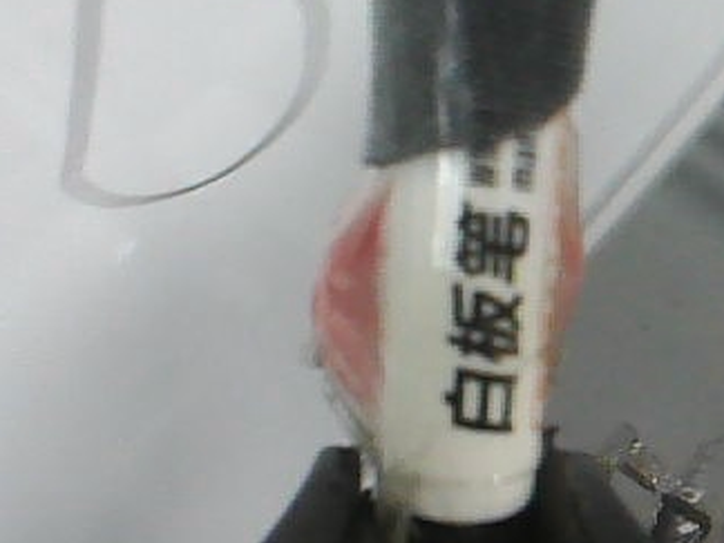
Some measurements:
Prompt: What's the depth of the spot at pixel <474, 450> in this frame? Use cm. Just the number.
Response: 10.0

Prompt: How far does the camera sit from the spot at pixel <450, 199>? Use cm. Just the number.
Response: 9.3

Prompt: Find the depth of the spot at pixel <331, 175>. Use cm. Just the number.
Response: 32.5

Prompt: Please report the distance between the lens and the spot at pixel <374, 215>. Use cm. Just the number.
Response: 10.3

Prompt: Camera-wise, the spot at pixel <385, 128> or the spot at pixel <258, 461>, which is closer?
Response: spot at pixel <385, 128>

